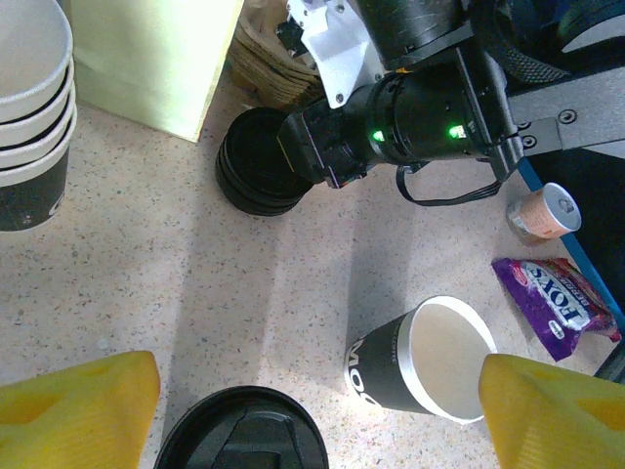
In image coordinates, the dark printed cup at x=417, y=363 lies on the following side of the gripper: right.
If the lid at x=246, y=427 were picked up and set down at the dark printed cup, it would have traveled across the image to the right.
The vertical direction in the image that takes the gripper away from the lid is up.
